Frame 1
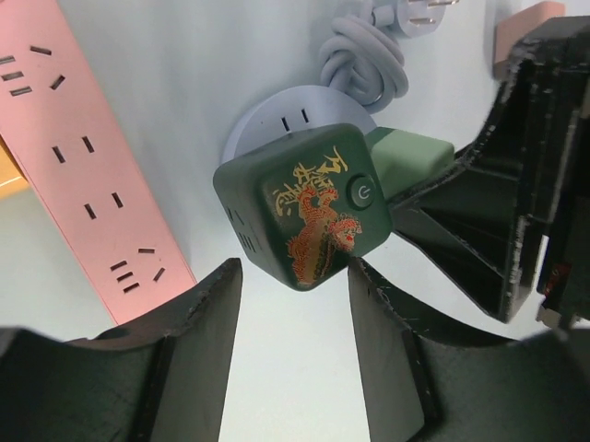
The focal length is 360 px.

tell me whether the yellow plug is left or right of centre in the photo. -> Left.
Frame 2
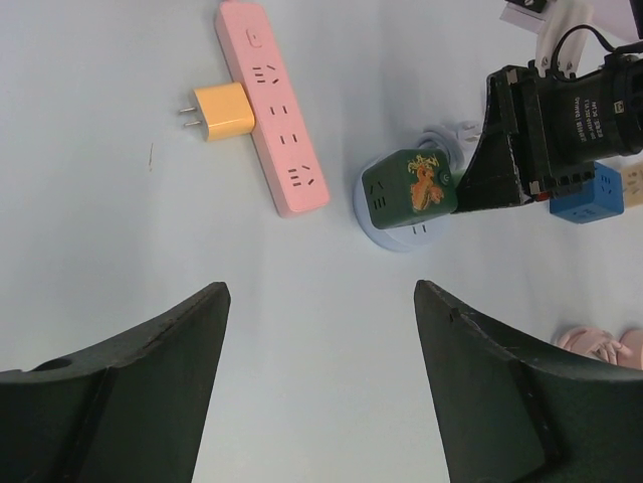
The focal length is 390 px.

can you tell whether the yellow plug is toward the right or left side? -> Left.
